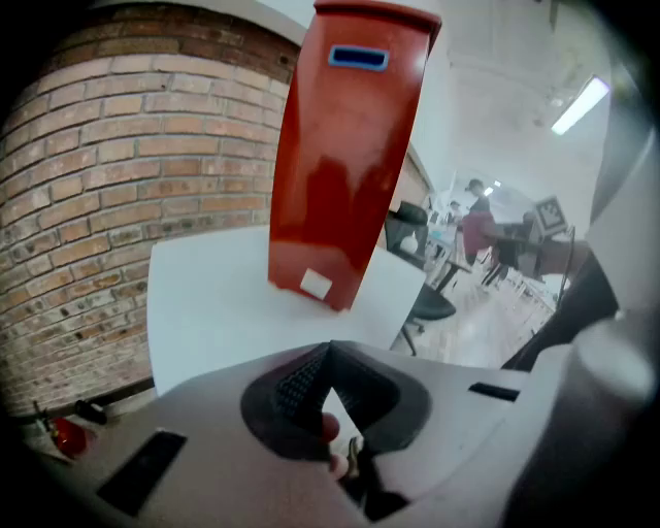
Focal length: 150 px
Measured from the camera, is the box @ (347, 166) farther than the spot at (434, 335)?
no

Let me know how far beyond the spot at (415, 312) the spot at (417, 199) sits along the viewing direction.
1.180 m

How far is the spot at (312, 314) to the box @ (347, 166)?
0.262 m

Seen from the camera, which is farther off, the spot at (427, 198) or the spot at (189, 327)?
the spot at (427, 198)

